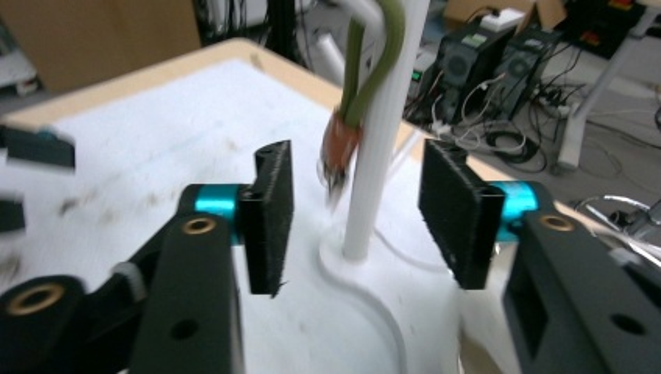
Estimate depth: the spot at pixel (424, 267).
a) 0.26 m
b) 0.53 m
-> a)
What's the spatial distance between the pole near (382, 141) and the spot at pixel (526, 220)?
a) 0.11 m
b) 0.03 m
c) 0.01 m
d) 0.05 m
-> a)
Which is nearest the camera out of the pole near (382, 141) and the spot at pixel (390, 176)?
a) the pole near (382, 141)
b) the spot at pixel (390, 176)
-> a)
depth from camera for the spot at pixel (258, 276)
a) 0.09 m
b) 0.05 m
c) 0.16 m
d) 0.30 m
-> a)
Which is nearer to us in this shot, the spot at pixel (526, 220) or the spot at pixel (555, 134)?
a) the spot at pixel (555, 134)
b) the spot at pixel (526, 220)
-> b)
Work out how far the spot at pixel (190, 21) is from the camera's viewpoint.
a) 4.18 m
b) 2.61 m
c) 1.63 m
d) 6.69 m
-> c)
